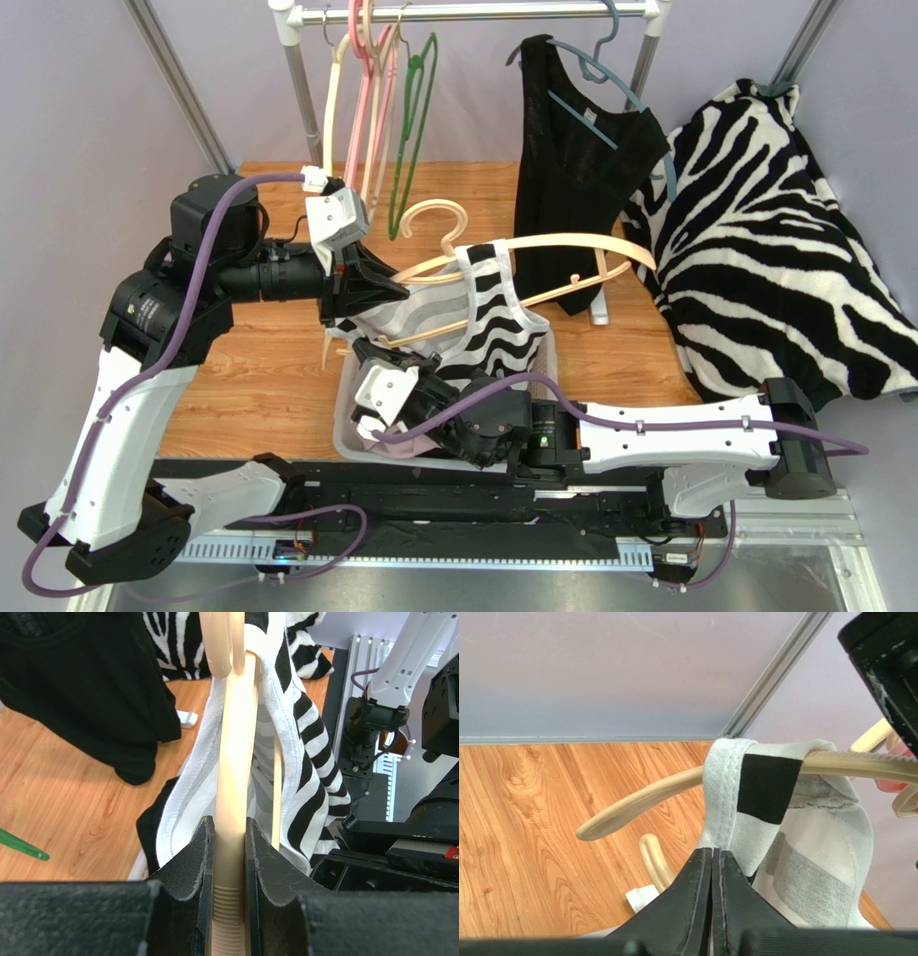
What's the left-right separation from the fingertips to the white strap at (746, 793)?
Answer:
Close to 1.2 centimetres to the right.
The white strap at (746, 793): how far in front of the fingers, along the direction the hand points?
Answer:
0.9 centimetres along the approach axis.
